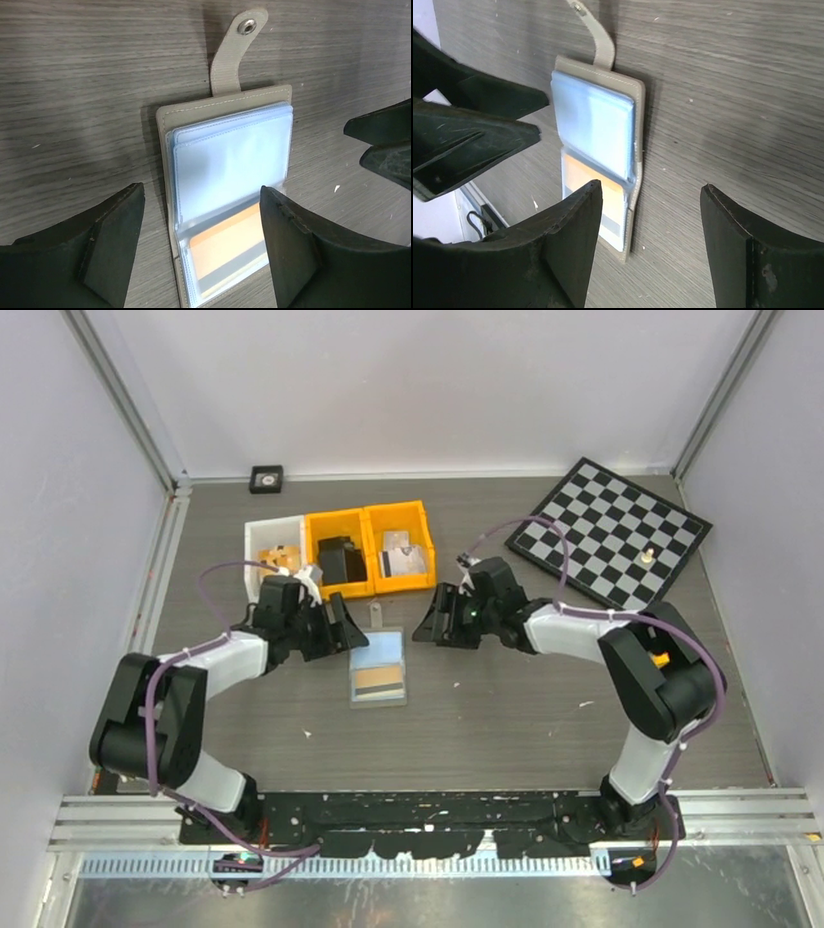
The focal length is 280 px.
[request] In which direction and by how much should the end effector translate sideways to align with the holder seen at [598, 141]?
A: left by 4.2 centimetres
B: right by 4.2 centimetres
[reply] A
[request] I need the approach-axis distance from the fingertips to the holder seen at [598, 141].
A: 6.1 centimetres
B: 12.5 centimetres
[reply] A
